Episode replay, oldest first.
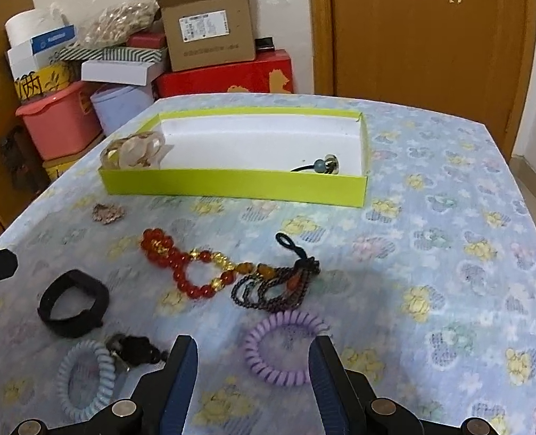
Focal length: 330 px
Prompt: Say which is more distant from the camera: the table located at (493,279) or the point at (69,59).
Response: point at (69,59)

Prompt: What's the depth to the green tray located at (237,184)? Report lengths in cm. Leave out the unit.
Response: 29.8

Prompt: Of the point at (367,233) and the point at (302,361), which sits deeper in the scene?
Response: point at (367,233)

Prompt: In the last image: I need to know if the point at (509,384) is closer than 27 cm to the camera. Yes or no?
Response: Yes.

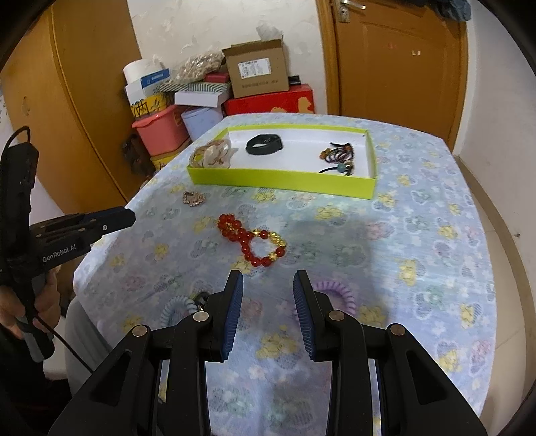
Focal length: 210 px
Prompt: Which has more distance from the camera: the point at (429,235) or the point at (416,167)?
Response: point at (416,167)

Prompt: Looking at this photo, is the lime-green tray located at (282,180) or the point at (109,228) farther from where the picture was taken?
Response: lime-green tray located at (282,180)

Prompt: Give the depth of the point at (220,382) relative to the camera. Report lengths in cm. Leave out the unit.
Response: 13.2

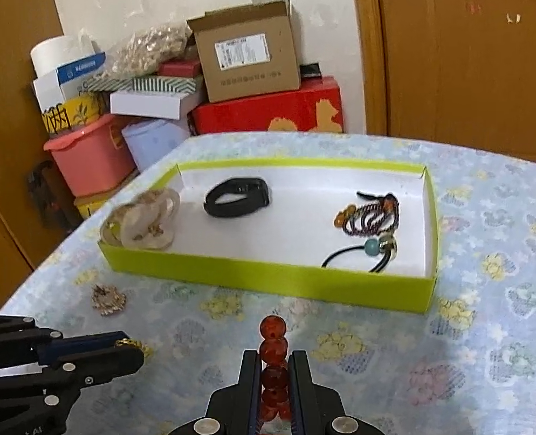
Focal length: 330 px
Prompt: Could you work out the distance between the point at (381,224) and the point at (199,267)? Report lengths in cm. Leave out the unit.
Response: 14.9

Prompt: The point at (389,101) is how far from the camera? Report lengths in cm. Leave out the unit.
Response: 92.6

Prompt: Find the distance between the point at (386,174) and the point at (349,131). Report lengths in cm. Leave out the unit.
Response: 78.0

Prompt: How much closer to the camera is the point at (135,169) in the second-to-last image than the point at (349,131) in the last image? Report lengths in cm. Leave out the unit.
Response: 21.7

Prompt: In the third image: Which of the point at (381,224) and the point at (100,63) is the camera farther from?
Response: point at (100,63)

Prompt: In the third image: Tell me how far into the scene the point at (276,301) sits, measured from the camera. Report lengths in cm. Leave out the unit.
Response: 22.5

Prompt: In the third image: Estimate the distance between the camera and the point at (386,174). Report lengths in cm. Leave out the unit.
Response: 30.5

